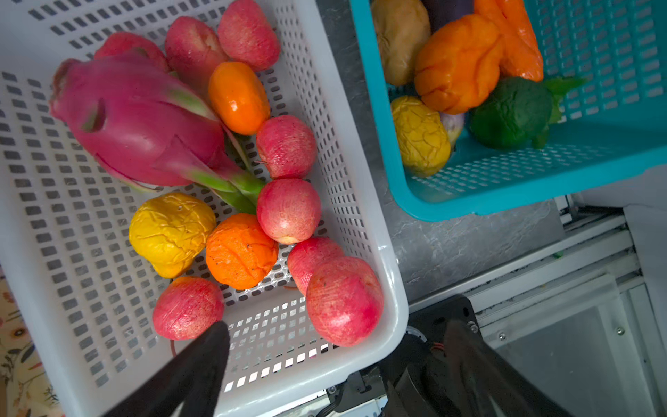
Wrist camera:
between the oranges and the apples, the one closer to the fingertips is the apples.
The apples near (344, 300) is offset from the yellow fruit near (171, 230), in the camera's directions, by 15.2 centimeters right, 3.8 centimeters down and 4.8 centimeters back.
